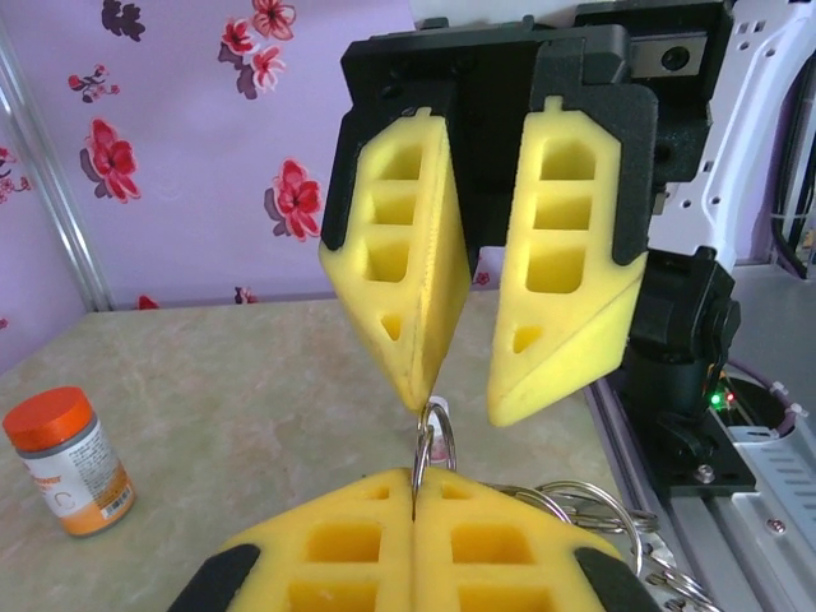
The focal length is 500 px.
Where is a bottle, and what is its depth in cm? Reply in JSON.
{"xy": [55, 430], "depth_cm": 34.7}
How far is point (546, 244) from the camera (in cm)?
9.8
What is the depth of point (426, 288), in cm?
10.6
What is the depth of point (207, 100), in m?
0.679
